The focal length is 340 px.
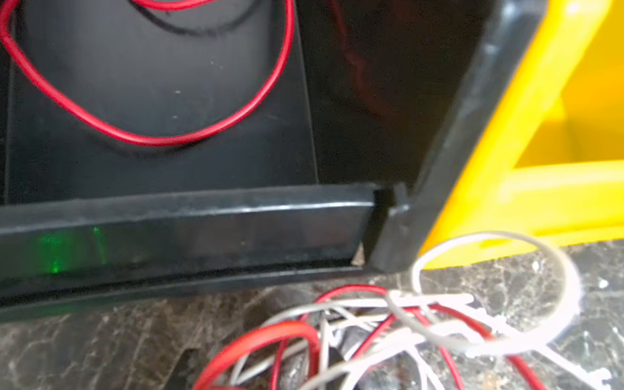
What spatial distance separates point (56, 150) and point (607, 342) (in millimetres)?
216

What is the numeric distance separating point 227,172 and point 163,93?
3.3cm

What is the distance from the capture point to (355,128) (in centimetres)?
9.6

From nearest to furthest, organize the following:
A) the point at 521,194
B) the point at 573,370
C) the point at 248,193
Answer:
1. the point at 248,193
2. the point at 521,194
3. the point at 573,370

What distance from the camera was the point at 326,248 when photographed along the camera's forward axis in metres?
0.09

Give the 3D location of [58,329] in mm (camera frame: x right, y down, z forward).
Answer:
(-73, 36, 90)

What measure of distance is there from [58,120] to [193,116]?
0.136ft

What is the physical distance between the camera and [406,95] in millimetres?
76

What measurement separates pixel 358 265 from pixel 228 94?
0.07 meters

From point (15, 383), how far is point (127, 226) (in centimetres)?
6.6

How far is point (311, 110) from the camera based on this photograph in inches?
4.86

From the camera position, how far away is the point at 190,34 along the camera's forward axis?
113 mm

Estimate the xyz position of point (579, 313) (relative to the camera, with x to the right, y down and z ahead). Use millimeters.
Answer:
(105, 44, 159)

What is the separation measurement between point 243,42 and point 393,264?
8.6cm

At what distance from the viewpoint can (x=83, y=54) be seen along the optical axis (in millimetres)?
99

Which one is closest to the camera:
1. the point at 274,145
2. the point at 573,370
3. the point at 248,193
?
the point at 248,193

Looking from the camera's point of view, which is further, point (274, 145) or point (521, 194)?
point (274, 145)

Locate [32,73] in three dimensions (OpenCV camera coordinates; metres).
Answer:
(-0.075, -0.031, 0.080)

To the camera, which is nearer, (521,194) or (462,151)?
(462,151)

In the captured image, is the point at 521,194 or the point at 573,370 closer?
the point at 521,194

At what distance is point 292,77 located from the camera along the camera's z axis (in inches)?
4.91

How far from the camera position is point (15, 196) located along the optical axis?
0.09 meters

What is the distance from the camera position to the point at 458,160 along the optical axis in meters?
0.07
